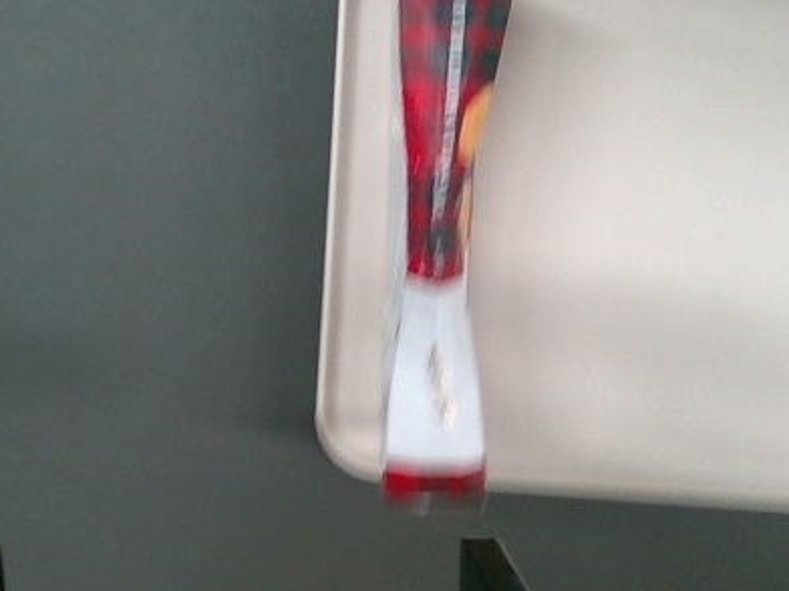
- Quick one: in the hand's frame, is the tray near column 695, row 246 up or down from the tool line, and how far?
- The up/down move of the end effector in its own frame that lines it up with the tray near column 695, row 246 is 4.2 cm up.
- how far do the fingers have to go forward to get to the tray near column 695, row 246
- Measured along the approach axis, the fingertips are short of the tray near column 695, row 246 by 21.5 cm.
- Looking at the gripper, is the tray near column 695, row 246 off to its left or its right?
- Measured against the claw, the tray near column 695, row 246 lies right.
